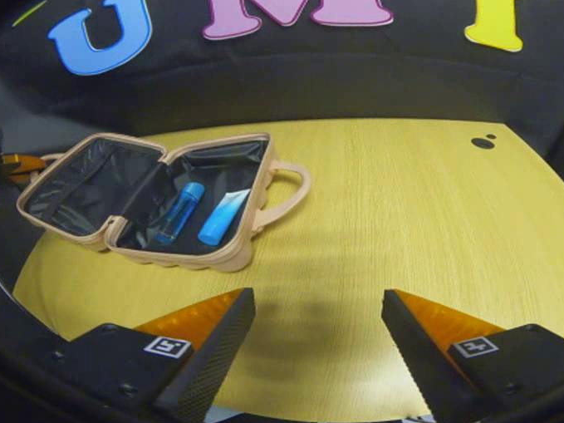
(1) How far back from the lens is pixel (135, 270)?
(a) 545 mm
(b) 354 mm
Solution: (b) 354 mm
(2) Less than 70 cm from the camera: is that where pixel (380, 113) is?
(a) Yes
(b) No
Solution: (a) Yes
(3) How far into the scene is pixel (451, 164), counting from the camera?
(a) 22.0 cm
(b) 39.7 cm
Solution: (b) 39.7 cm
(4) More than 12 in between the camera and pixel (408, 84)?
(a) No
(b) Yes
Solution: (b) Yes
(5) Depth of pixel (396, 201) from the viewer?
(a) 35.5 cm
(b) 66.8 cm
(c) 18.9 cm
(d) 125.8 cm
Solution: (a) 35.5 cm
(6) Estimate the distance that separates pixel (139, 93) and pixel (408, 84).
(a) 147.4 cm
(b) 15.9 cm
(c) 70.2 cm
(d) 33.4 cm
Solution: (c) 70.2 cm
